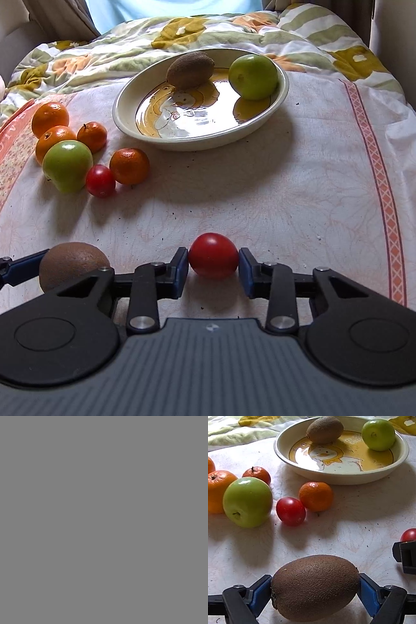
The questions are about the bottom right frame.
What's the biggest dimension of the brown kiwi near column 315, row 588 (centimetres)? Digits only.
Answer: 6.2
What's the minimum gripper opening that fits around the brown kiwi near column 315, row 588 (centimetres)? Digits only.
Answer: 4.4
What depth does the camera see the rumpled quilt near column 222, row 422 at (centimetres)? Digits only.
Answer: 88.8
